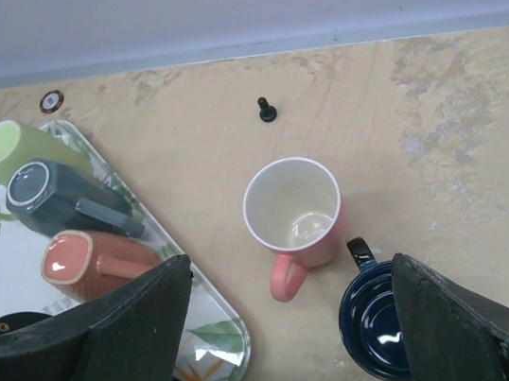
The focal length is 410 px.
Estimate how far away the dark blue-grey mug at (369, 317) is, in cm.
30.9
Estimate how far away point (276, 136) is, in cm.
48.4
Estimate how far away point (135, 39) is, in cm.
57.2
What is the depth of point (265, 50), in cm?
53.8
